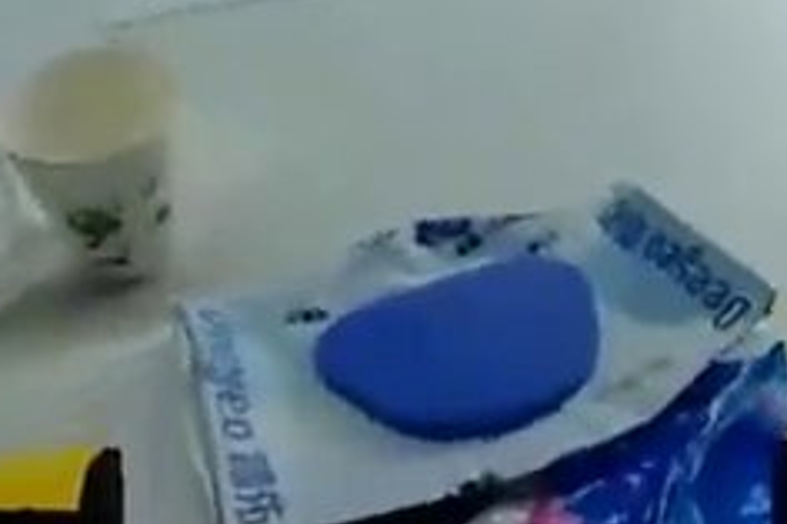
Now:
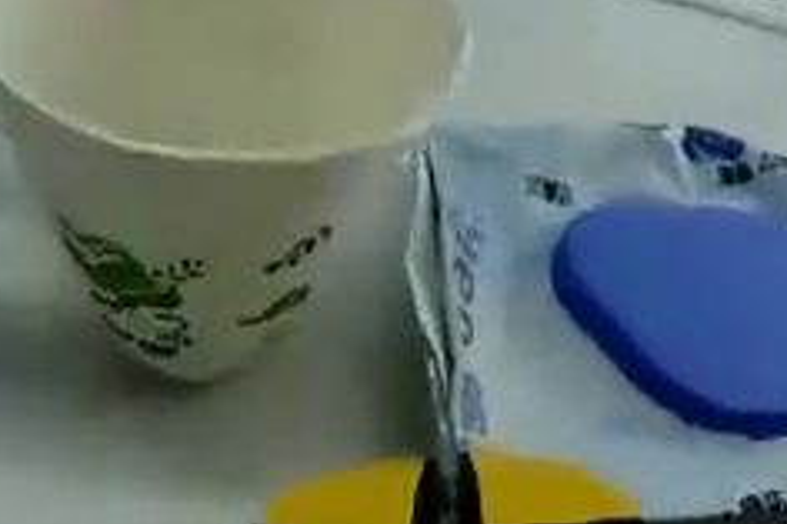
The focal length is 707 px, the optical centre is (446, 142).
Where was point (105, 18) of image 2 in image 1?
[49, 129]
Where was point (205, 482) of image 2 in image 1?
[163, 319]
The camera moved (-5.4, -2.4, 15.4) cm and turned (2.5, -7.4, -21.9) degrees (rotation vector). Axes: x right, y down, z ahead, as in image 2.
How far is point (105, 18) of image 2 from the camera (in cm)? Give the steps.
Match in image 1: (49, 129)
Lens distortion: too large to triangulate
Estimated depth ≈ 10.7 cm
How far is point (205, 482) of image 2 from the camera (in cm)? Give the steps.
Match in image 1: (163, 319)
Lens distortion: too large to triangulate
Estimated depth ≈ 12.0 cm
